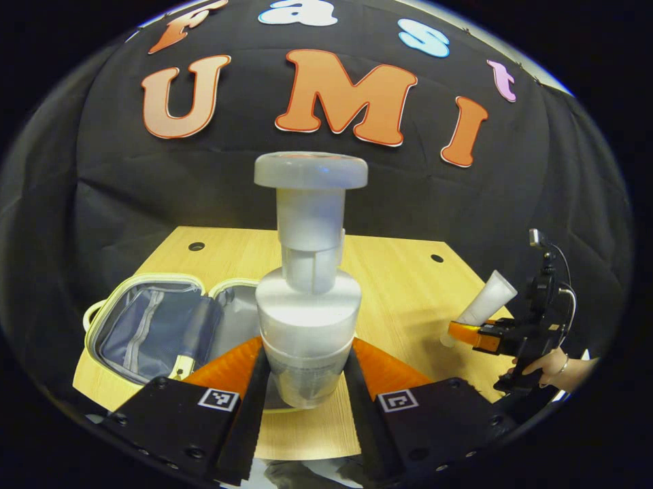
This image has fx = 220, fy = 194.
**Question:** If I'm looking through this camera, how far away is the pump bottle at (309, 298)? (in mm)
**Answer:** Approximately 87 millimetres.

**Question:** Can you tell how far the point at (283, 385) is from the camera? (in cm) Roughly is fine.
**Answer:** Roughly 11 centimetres.

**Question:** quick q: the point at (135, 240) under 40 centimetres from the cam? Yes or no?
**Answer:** no

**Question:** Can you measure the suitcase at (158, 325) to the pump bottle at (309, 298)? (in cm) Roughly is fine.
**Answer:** Just about 44 centimetres.

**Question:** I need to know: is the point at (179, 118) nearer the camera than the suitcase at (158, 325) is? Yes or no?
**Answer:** no

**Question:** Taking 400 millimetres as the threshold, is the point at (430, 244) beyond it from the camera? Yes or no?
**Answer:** yes

